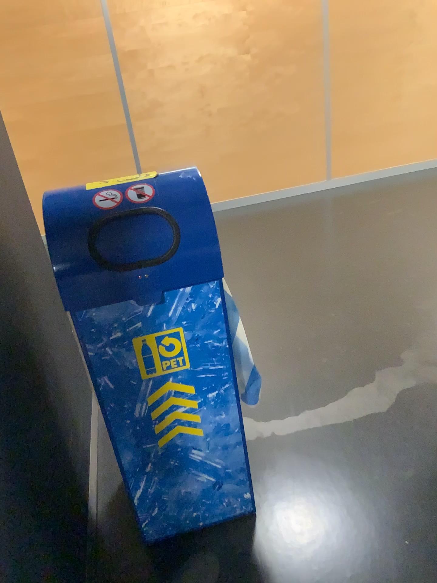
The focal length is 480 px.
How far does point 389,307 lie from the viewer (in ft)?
8.23

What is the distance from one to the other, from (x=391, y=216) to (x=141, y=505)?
9.37ft

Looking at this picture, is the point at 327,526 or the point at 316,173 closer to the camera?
the point at 327,526

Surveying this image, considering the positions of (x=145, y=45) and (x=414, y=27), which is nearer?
(x=145, y=45)

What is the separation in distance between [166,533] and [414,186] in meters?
3.53

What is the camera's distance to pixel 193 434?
1.37m

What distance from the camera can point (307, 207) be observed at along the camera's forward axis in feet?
13.2

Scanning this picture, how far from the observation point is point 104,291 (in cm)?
112

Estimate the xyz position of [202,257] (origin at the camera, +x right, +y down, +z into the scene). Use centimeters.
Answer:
(-3, -6, 113)

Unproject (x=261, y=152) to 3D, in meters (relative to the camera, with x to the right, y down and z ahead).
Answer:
(0.38, -1.12, 4.10)

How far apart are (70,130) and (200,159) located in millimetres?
1041

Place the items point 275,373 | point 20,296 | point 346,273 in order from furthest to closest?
point 346,273 → point 275,373 → point 20,296

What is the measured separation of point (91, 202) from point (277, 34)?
10.6ft

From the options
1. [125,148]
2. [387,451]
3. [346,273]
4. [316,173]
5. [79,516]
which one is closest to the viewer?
[79,516]

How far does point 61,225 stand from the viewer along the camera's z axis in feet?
3.52

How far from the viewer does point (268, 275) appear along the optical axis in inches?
118

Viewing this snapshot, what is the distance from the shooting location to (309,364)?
2.18 m

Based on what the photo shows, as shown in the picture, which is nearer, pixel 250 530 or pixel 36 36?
pixel 250 530

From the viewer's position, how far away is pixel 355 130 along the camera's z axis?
13.7ft

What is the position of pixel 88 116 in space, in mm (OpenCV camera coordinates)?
(-980, -1286, 3688)

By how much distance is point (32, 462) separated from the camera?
1089mm

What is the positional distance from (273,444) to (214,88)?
9.61ft

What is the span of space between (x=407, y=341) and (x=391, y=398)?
0.42 metres
